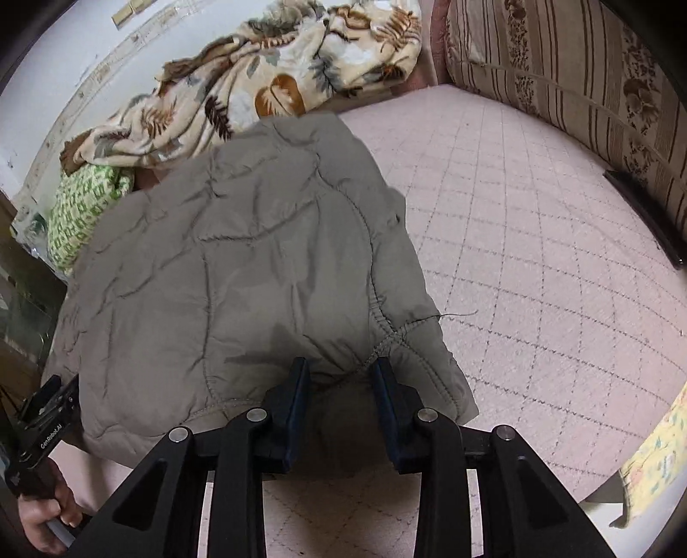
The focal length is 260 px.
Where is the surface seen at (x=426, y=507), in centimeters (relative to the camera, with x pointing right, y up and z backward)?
(2.0, -4.9, -4.4)

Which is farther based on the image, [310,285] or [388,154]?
[388,154]

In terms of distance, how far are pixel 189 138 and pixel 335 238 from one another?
1.842 feet

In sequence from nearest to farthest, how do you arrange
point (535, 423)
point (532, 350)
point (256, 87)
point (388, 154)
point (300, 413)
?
point (300, 413) < point (535, 423) < point (532, 350) < point (388, 154) < point (256, 87)

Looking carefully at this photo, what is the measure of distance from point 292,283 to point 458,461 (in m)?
0.104

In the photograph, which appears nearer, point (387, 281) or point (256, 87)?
point (387, 281)

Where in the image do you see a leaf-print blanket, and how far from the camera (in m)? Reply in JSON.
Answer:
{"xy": [275, 73], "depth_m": 0.398}

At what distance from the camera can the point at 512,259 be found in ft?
0.565

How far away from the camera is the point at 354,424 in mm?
114

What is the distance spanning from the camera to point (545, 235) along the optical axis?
171 millimetres

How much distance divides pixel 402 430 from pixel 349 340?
55 millimetres

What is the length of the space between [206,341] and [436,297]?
0.497ft

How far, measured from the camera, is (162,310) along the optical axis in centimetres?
13.8

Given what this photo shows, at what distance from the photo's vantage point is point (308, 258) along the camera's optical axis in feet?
0.439

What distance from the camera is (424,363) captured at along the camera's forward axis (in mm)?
123

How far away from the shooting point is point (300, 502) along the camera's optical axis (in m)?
0.132

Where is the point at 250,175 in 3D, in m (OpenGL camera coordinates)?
(-0.070, 0.095, -0.185)

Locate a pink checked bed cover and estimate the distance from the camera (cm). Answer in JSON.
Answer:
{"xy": [537, 258], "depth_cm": 16.4}

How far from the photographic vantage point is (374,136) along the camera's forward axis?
34.7cm
